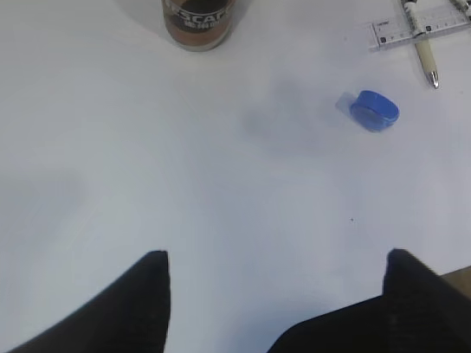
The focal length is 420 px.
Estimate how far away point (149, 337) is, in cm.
10.1
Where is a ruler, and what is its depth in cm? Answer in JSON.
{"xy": [389, 33], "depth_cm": 41.3}
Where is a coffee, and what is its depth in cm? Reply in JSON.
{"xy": [196, 1], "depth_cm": 30.5}
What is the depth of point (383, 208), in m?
0.39
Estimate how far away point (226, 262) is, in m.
0.36
